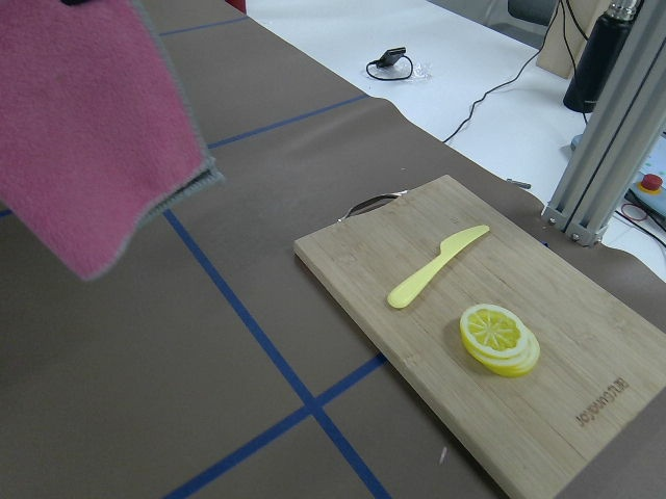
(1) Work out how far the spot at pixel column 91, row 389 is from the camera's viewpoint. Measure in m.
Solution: About 0.407 m.
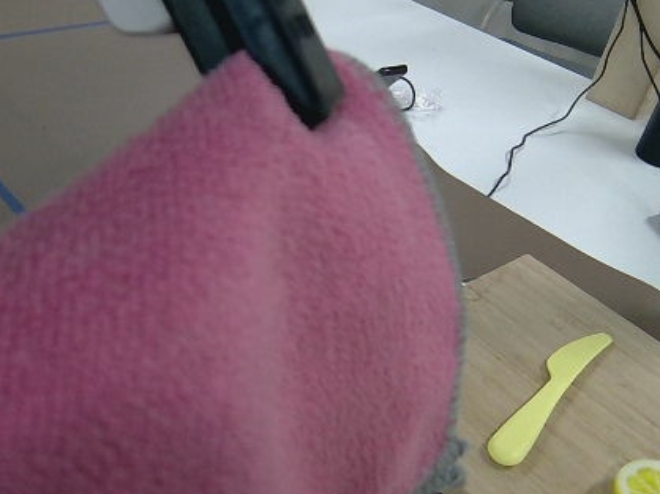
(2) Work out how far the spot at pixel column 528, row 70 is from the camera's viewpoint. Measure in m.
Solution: About 1.377 m.
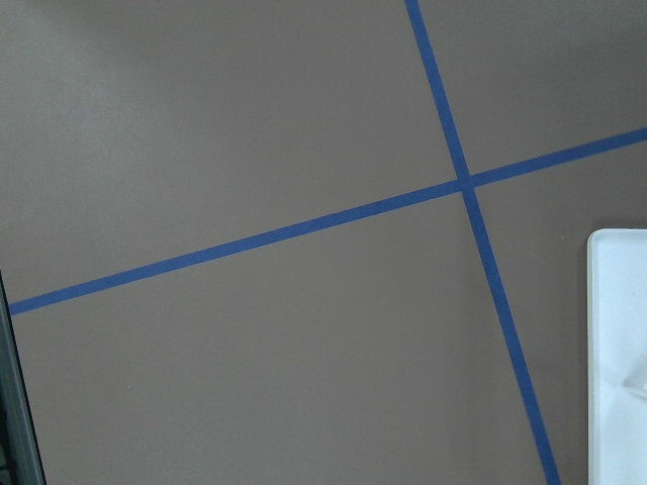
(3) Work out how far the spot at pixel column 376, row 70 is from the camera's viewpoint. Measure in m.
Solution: About 0.386 m.
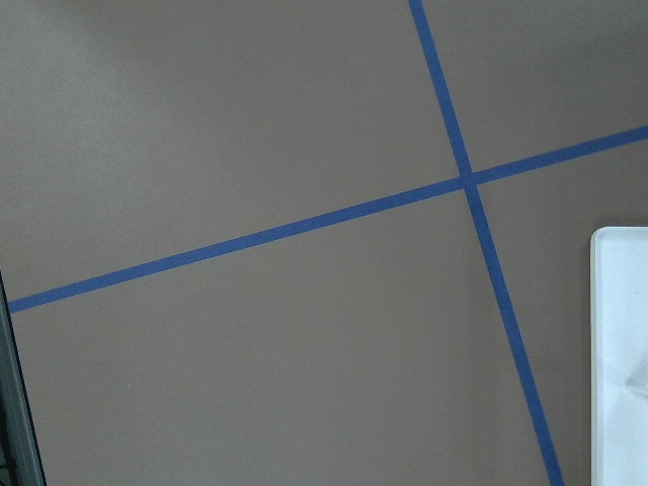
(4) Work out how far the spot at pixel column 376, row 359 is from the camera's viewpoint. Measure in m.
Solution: About 0.370 m.
